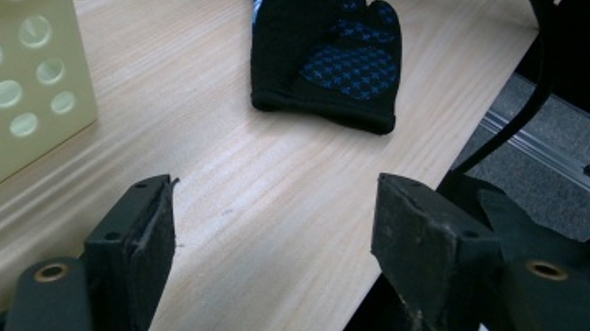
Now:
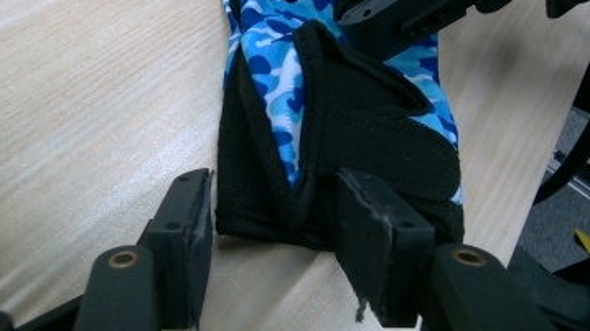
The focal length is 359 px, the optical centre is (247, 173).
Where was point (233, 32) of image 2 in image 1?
[251, 7]
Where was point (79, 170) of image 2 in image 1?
[149, 84]
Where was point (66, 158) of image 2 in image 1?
[141, 77]
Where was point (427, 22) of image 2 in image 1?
moved
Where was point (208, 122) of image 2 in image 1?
[233, 61]
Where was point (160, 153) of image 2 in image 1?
[201, 77]
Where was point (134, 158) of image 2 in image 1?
[184, 79]
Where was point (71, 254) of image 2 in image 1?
[145, 127]
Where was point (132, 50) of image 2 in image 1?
[182, 19]
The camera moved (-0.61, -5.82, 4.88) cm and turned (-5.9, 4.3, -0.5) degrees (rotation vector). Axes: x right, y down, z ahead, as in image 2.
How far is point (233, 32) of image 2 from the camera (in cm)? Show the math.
Same point in image 1: (251, 7)
Lens distortion: small
Corrected for the turn = (251, 7) rotated by (5.9, -4.3, 0.5) degrees = (225, -41)
Parallax in y = -41 - 32 = -73 px
Pixels from centre = -41 - 173 = -214 px
Depth = (focal length * move down - pixels from centre * move ahead) / parallax = (359 * (-5.82) - (-214) * 4.88) / (-73) = (-2089.38 - (-1044.32)) / (-73) = -1045.06 / (-73) = 14.3 cm
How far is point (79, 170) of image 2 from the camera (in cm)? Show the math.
Same point in image 1: (149, 84)
Lens distortion: small
Corrected for the turn = (149, 84) rotated by (5.9, -4.3, 0.5) degrees = (117, 40)
Parallax in y = 40 - 170 = -130 px
Pixels from centre = 40 - 173 = -133 px
Depth = (focal length * move down - pixels from centre * move ahead) / parallax = (359 * (-5.82) - (-133) * 4.88) / (-130) = (-2089.38 - (-649.04)) / (-130) = -1440.34 / (-130) = 11.1 cm
